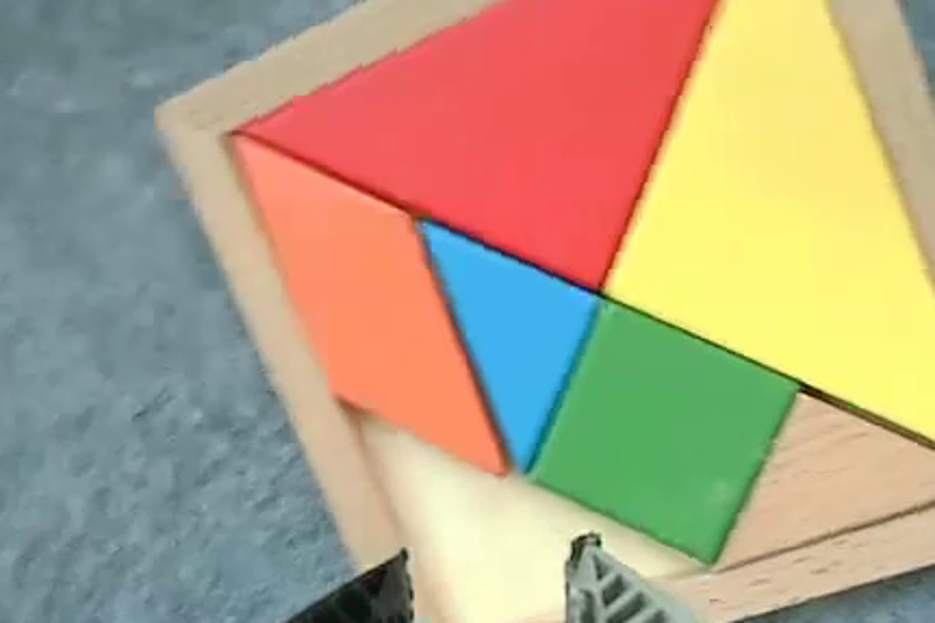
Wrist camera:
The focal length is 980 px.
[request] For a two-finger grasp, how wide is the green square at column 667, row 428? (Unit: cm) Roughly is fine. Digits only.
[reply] 4
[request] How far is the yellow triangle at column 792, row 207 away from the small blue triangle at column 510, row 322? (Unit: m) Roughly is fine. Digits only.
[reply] 0.05
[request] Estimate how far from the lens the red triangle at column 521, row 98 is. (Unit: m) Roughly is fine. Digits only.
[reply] 0.16
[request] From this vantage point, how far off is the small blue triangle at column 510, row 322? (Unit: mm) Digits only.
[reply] 169
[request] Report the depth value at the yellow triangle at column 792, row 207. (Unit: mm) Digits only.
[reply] 157
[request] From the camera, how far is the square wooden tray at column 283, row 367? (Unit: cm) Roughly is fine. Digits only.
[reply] 18
